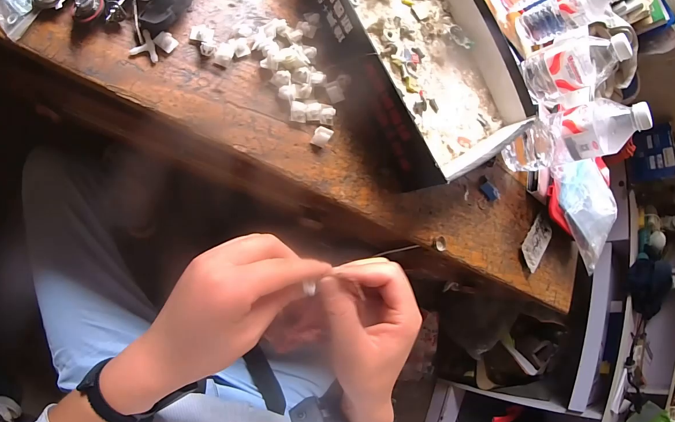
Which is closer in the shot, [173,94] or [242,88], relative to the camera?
[173,94]

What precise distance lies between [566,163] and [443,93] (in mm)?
240

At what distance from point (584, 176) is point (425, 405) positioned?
130.1 cm

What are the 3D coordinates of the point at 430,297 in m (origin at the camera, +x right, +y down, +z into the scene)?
(0.359, 0.333, 1.316)

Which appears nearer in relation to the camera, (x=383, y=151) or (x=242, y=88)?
(x=242, y=88)

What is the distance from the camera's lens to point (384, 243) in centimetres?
54.5

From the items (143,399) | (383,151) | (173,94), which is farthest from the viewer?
(383,151)

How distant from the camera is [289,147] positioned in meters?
0.312

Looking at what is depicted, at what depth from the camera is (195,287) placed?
0.661 ft

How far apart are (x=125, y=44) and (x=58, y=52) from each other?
63mm

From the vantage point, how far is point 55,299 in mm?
370

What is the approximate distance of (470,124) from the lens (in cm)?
43.6

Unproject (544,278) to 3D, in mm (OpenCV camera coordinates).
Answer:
(347, 116, 518)

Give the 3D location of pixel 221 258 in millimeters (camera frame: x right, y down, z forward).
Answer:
(-75, 31, 221)

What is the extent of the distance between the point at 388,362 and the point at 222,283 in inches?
5.39

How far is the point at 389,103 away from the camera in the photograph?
31.5 cm

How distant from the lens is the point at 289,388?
1.600 feet

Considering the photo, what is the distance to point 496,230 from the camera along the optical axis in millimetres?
450

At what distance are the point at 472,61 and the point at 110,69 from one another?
45.7cm

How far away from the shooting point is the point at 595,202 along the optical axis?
491 millimetres

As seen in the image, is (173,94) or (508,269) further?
(508,269)

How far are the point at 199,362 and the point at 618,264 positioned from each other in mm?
1281

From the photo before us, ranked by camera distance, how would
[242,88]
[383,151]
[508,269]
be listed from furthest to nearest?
1. [508,269]
2. [383,151]
3. [242,88]
